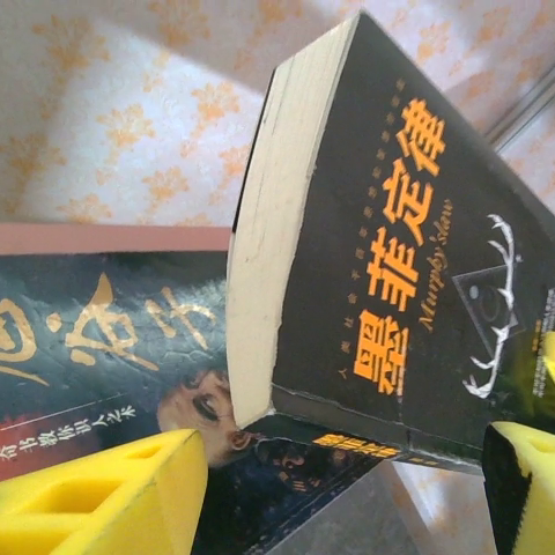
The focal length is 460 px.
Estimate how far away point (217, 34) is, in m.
0.43
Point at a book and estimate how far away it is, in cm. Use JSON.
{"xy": [401, 274], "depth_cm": 16.7}
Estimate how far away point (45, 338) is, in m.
0.17
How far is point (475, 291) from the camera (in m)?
0.20
